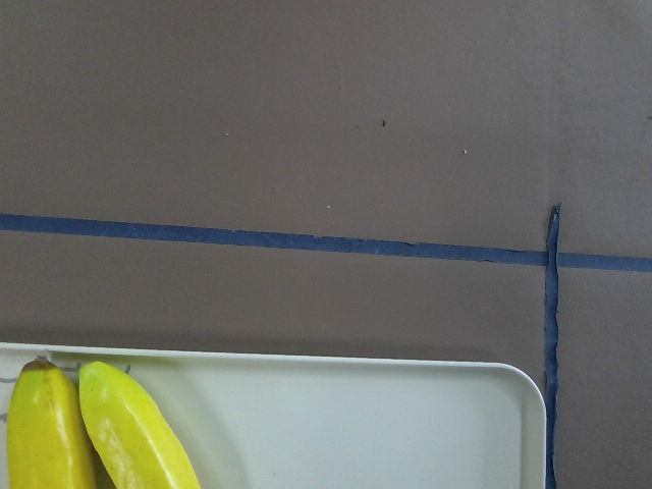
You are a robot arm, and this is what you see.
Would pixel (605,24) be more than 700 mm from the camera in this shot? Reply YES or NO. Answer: NO.
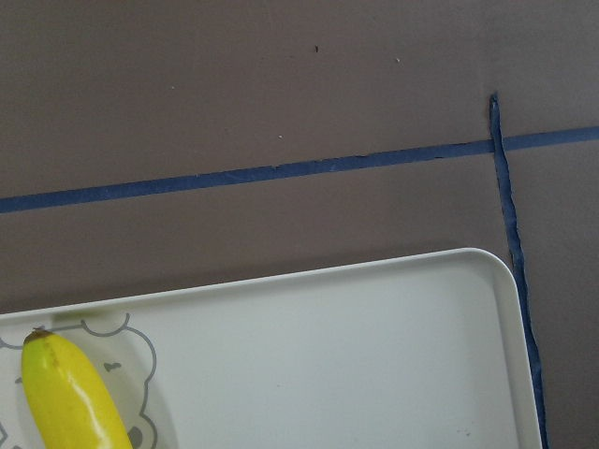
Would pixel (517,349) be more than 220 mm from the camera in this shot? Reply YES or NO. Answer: YES.
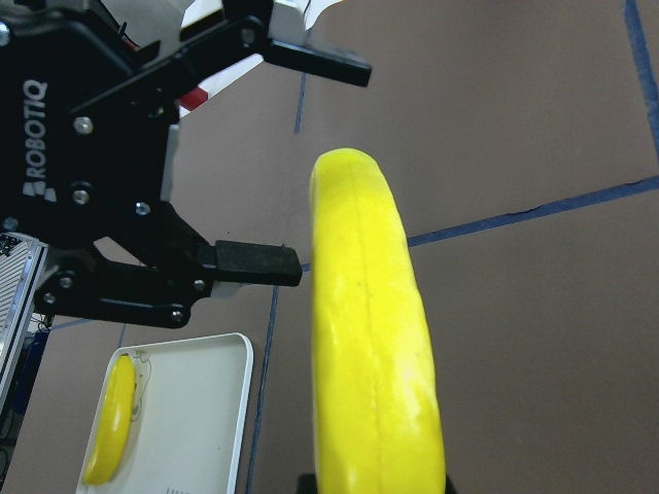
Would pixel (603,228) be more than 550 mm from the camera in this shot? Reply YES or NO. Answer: NO.
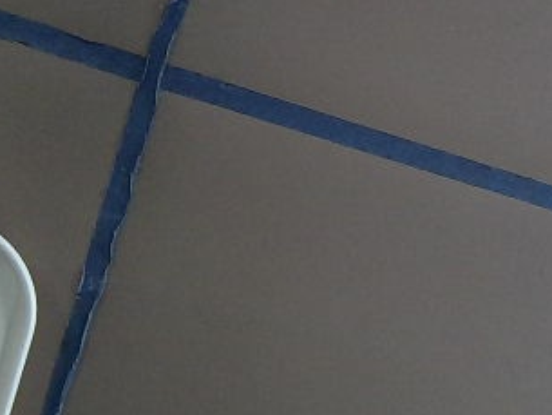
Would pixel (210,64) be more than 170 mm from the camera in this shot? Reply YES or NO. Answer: YES.
